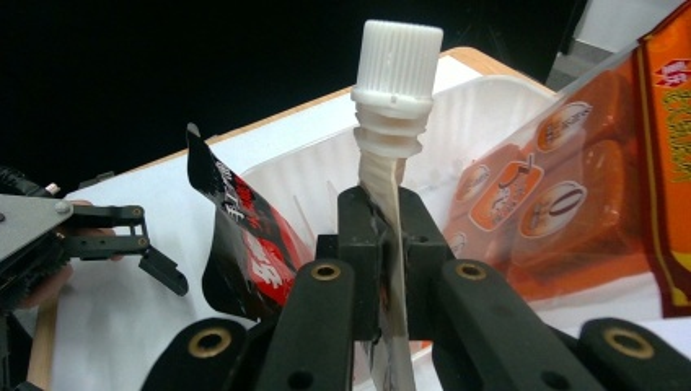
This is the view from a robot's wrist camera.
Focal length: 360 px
Quick one: depth of the translucent white bin @ 315,166 in cm? Format: JSON
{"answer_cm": 25.8}
If you measured from the camera, how much farther would the orange snack bag @ 563,202 be than the spouted pouch @ 398,98 in cm? Format: JSON
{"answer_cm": 8.1}
Which one is deeper in the image, the surface at 344,109 or the surface at 479,271? Format: JSON
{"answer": "surface at 344,109"}
Judge whether the surface at 504,123 lies more than 40 cm away from the camera. Format: JSON
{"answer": false}
